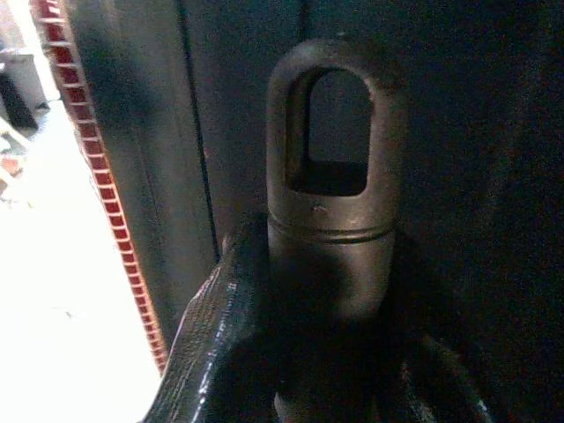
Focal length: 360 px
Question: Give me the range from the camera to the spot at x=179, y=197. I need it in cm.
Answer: Depth: 46.3 centimetres.

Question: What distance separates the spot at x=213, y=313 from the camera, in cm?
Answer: I'd say 6.2 centimetres.

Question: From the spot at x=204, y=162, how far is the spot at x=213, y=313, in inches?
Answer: Just about 15.6 inches.

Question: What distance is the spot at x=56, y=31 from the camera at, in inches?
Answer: Roughly 13.1 inches from the viewpoint.

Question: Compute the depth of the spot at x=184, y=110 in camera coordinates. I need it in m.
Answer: 0.411 metres.

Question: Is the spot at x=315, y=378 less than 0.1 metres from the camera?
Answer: Yes

